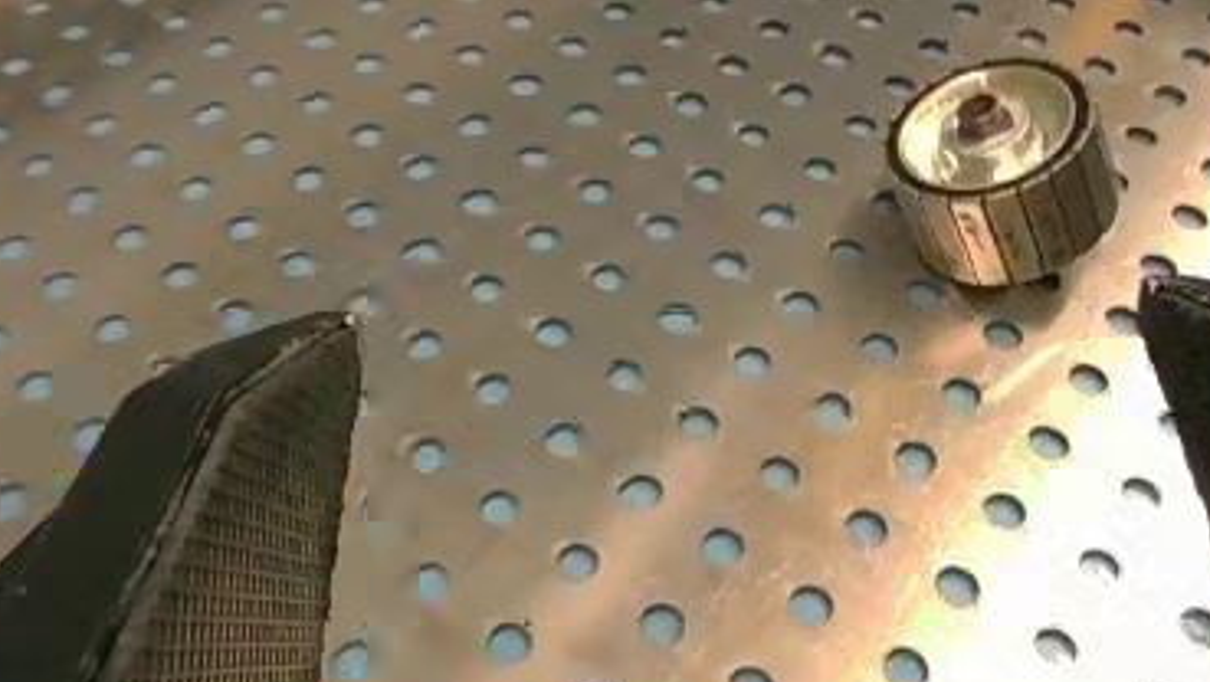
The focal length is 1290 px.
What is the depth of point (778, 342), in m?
0.221
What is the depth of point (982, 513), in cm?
19.7
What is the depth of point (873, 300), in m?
0.227
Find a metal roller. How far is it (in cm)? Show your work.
Location: (998, 152)
Endpoints: (899, 203), (1104, 143)
Span in the image = √((1104 − 899)² + (203 − 143)²) = 214 px
True span ≈ 3.7 cm
Depth = focal length × true span ÷ span in the image = 1290 × 3.7 ÷ 214 = 22.3 cm
